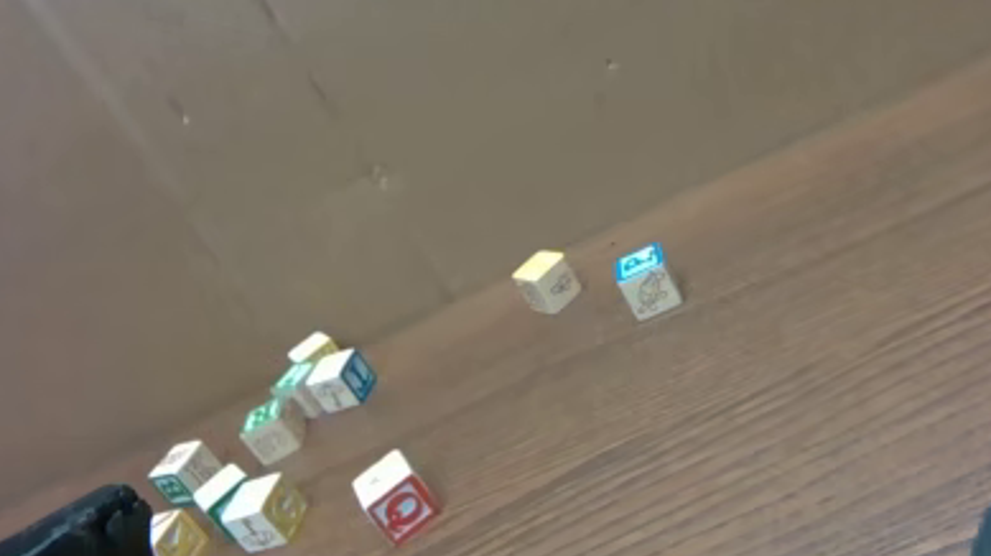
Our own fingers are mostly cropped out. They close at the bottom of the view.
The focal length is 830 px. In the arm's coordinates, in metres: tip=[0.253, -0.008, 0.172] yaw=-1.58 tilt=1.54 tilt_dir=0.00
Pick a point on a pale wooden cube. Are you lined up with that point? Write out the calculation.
Pale wooden cube: pixel (266, 511)
Going straight down, the gripper lands: below the image
Offset right in the image ≈ -0.286 m
Offset up in the image ≈ 0.276 m
Image right, in the arm's axes = (cos(yaw), sin(yaw)) = (cos(-1.58), sin(-1.58)) = (-0.009, -1.000)
Image up, in the arm's axes = (-sin(yaw), cos(yaw)) = (1.000, -0.009)
Move = offset right × image right + offset up × image up = -0.286 × (-0.009, -1.000) + 0.276 × (1.000, -0.009) = (0.279, 0.284) m
Target = tip + move = (0.253, -0.008) + (0.279, 0.284) = (0.532, 0.276) m
Distance to move = √(0.279² + 0.284²) = 0.398 m
Lined up (within 0.02 m)? 0.398 ≥ 0.02, so no
